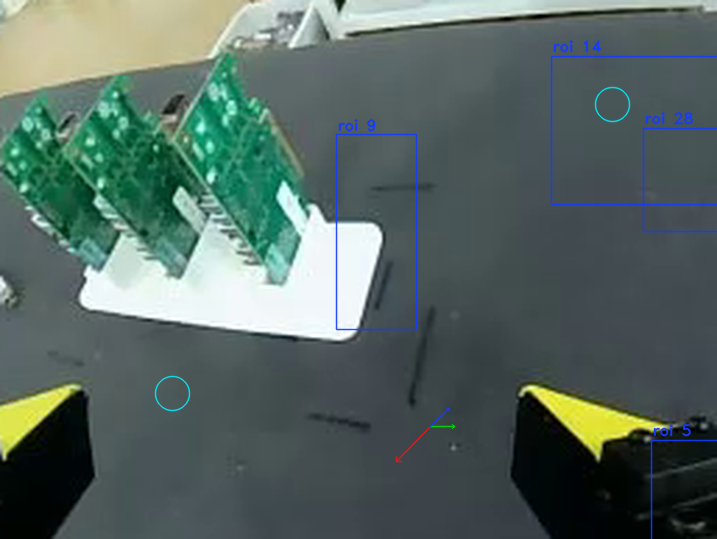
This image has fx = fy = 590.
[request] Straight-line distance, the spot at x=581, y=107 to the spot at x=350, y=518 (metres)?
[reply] 0.29
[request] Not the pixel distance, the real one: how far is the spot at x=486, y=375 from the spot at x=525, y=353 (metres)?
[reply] 0.02
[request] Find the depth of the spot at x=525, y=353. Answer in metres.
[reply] 0.29
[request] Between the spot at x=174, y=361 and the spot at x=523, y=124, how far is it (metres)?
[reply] 0.28
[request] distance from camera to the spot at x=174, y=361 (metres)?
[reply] 0.36
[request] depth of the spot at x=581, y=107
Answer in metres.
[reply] 0.37
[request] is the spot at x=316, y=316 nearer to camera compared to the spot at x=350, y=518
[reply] no
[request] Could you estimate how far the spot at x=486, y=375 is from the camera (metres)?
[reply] 0.29
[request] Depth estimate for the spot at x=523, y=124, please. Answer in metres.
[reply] 0.38
